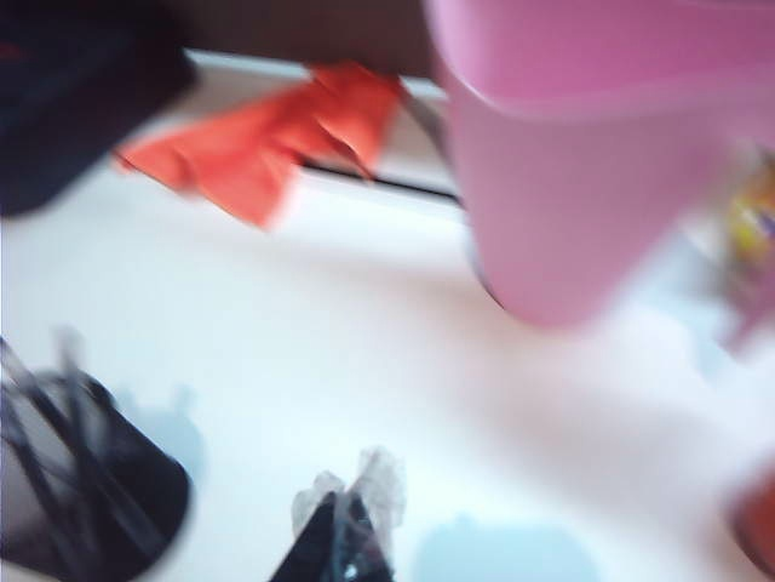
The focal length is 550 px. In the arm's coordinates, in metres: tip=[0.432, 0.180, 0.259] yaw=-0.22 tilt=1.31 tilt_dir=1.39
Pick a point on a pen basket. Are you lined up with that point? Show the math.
Pen basket: at (85, 497)
Going straight down, the gripper lands: below the picture
Gap right in the picture ≈ -0.158 m
Gap up in the picture ≈ 0.064 m
Picture right, in the arm's axes = (cos(yaw), sin(yaw)) = (cos(-0.22), sin(-0.22)) = (0.976, -0.218)
Picture up, in the arm's axes = (-sin(yaw), cos(yaw)) = (0.218, 0.976)
Move = gap right * picture right + gap up * picture up = -0.158 * (0.976, -0.218) + 0.064 * (0.218, 0.976) = (-0.140, 0.097) m
Goal = tip + move = (0.432, 0.180) + (-0.140, 0.097) = (0.292, 0.277) m
Distance to move = sqrt((-0.140)^2 + 0.097^2) = 0.170 m
Lined up (within 0.02 m)? 0.170 >= 0.02, so no
